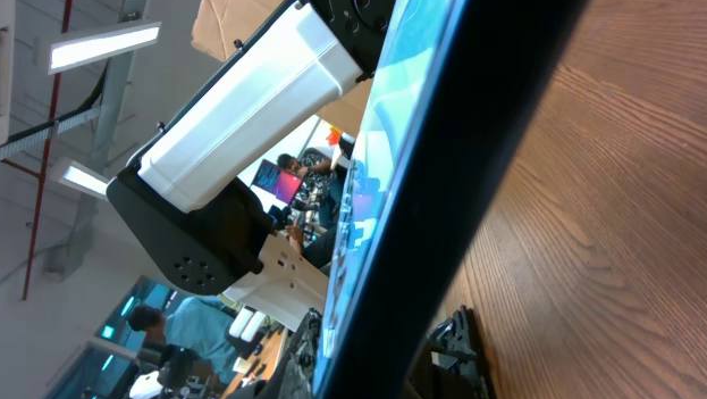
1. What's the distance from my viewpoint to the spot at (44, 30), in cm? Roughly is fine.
254 centimetres
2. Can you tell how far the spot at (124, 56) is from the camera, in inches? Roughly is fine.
117 inches
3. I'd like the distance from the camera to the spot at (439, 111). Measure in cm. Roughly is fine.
4 centimetres
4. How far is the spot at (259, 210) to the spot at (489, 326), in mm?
373 millimetres
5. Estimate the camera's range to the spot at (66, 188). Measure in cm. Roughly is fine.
317 centimetres
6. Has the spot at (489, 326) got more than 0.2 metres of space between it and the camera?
yes
